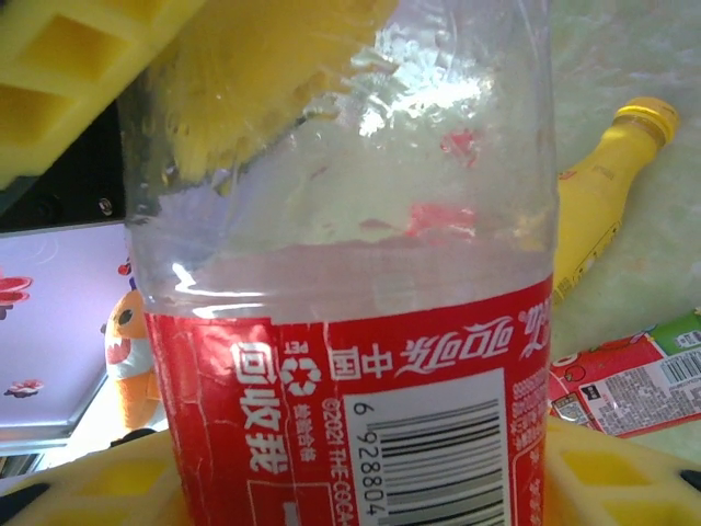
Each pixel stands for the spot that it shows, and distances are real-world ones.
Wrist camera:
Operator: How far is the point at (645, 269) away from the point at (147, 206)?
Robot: roughly 14.4 in
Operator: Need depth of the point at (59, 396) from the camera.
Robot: Somewhere near 26.6 in.
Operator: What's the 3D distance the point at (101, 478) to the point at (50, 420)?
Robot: I'd say 31.3 in.
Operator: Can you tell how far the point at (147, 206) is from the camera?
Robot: Somewhere near 2.4 in.
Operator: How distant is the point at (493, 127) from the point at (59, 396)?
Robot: I get 32.4 in.
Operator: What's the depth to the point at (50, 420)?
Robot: Roughly 26.9 in.
